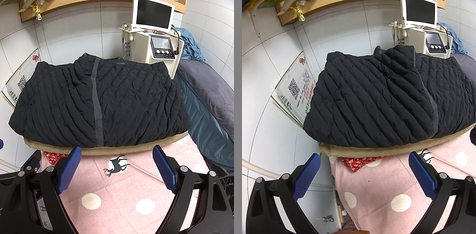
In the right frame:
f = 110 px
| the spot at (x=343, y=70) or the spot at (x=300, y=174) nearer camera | The spot at (x=300, y=174). |
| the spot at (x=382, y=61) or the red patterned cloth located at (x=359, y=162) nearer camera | The spot at (x=382, y=61). |
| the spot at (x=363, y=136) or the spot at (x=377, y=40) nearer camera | The spot at (x=363, y=136). |
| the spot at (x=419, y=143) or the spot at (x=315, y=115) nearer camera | The spot at (x=315, y=115). |
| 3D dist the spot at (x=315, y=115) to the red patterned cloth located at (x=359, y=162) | 19.4 centimetres. |
